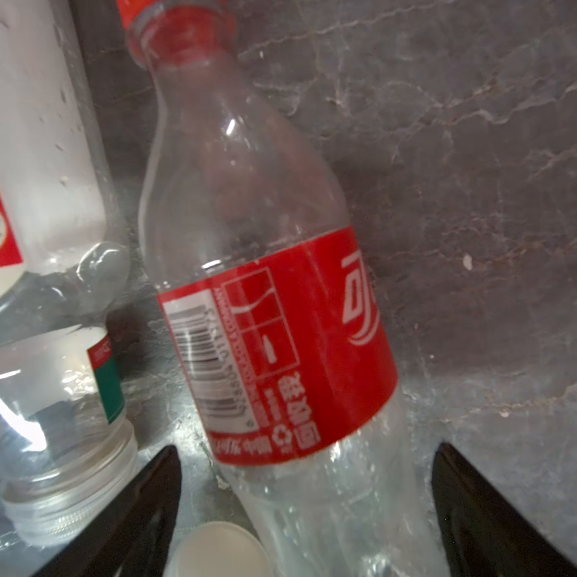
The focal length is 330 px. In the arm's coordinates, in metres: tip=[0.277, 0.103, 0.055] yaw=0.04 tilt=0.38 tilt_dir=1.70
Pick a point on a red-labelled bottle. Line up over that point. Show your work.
Red-labelled bottle: at (285, 330)
Spot straight below the gripper: (299, 465)
Error right in the picture ≈ -0.002 m
Error up in the picture ≈ 0.041 m
Picture right, in the arm's axes = (cos(yaw), sin(yaw)) = (cos(0.04), sin(0.04)) = (0.999, 0.040)
Picture up, in the arm's axes = (-sin(yaw), cos(yaw)) = (-0.040, 0.999)
Move = error right × picture right + error up × picture up = -0.002 × (0.999, 0.040) + 0.041 × (-0.040, 0.999) = (-0.004, 0.041) m
New position = tip + move = (0.277, 0.103) + (-0.004, 0.041) = (0.273, 0.144) m
Distance to move = √((-0.004)² + 0.041²) = 0.041 m
Lined up to begin with (within 0.02 m)? 0.041 ≥ 0.02, so no
